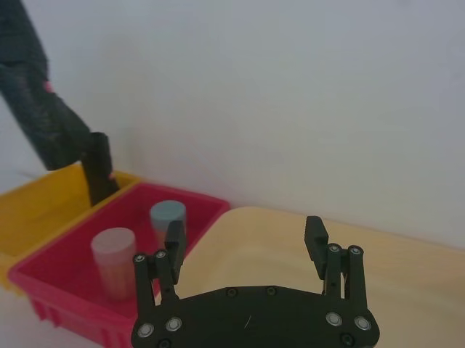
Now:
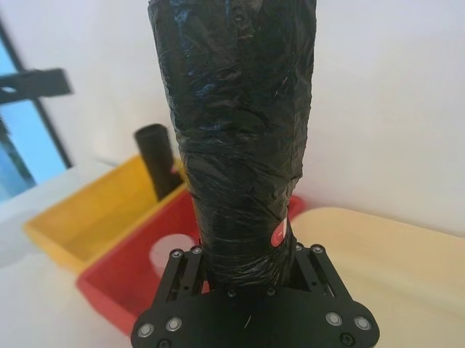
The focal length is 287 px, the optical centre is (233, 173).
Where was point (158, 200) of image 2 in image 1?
[92, 205]
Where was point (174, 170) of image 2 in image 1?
[111, 176]
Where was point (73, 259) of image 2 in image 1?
[1, 254]
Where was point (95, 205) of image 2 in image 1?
[18, 211]
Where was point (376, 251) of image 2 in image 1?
[285, 242]
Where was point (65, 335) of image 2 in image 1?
out of view
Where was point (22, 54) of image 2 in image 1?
out of view
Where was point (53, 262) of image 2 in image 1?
out of view
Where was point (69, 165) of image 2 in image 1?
out of view
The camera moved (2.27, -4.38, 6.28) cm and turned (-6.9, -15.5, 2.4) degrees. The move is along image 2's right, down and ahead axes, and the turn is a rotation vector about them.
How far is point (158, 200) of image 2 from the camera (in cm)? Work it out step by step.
Same point in image 1: (92, 205)
Lens distortion: small
Without the rotation = (92, 205) rotated by (6.9, 15.5, -2.4) degrees = (180, 173)
Parallax in y = 173 - 200 = -27 px
Pixels from centre = 173 - 173 = 0 px
Depth = (focal length · move down - pixels from centre · move ahead) / parallax = (287 · (-4.38) - 0 · 6.28) / (-27) = (-1257.06 - 0) / (-27) = -1257.06 / (-27) = 46.6 cm
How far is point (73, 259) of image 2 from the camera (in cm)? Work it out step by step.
Same point in image 1: (1, 254)
Lens distortion: small
Without the rotation = (1, 254) rotated by (6.9, 15.5, -2.4) degrees = (114, 215)
Parallax in y = 215 - 259 = -44 px
Pixels from centre = 215 - 173 = 42 px
Depth = (focal length · move down - pixels from centre · move ahead) / parallax = (287 · (-4.38) - 42 · 6.28) / (-44) = (-1257.06 - 263.76) / (-44) = -1520.82 / (-44) = 34.6 cm
